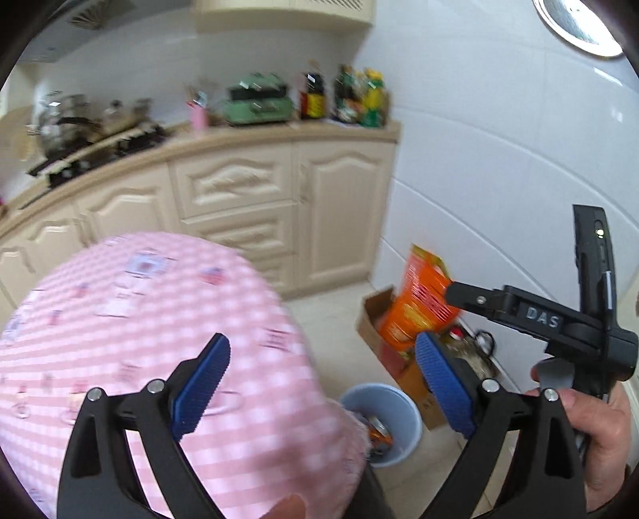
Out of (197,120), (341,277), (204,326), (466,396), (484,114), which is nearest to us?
(466,396)

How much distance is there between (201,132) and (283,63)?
61.6cm

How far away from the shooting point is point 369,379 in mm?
894

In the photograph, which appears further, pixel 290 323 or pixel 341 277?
pixel 341 277

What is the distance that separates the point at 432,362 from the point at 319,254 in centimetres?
96.6

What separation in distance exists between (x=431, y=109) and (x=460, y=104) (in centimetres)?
12.4

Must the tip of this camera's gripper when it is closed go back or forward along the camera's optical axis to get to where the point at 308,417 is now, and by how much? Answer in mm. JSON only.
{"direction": "forward", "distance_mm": 26}

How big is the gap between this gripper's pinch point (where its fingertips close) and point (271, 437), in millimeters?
93

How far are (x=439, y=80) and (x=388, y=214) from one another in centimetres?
60.7

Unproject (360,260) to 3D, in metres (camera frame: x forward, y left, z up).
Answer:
(1.178, -0.183, 0.032)

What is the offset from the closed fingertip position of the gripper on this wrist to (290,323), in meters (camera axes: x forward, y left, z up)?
(0.100, 0.030, -0.019)

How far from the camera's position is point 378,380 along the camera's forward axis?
88.9cm

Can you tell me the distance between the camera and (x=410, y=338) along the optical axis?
835mm

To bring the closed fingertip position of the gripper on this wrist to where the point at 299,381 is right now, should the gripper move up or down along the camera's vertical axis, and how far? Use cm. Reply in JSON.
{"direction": "down", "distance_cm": 5.6}

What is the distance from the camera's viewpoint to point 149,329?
0.203 metres

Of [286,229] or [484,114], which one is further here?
[286,229]

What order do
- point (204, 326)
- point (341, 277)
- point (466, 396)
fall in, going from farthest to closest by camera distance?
point (341, 277), point (204, 326), point (466, 396)

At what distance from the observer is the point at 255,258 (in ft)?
3.074

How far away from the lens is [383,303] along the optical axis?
40.58 inches

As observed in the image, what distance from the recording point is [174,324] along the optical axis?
21.2 centimetres

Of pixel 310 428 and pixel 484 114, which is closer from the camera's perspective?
pixel 310 428

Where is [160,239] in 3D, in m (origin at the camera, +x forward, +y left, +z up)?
(0.327, 0.255, 0.044)

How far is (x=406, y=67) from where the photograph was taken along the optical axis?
64.5 cm

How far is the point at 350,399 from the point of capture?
0.623 metres

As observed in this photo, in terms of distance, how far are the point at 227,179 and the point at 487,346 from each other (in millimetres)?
980

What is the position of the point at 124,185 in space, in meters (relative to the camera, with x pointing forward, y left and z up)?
(0.556, 0.621, 0.259)
